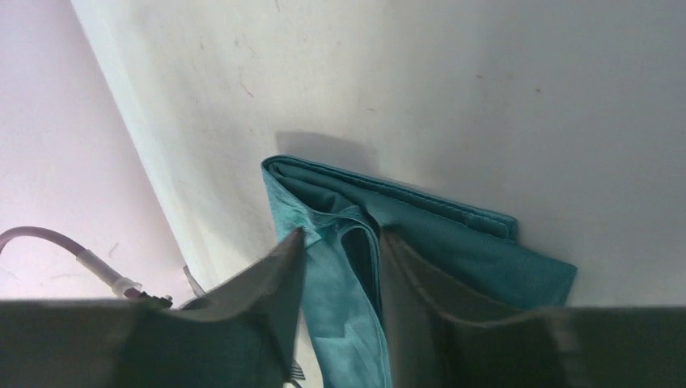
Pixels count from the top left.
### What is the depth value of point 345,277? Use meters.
0.181m

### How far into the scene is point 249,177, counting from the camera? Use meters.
0.258m

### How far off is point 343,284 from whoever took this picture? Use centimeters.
18.7cm

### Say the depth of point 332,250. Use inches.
7.0in

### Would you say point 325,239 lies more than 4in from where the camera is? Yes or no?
yes

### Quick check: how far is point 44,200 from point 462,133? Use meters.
0.826m

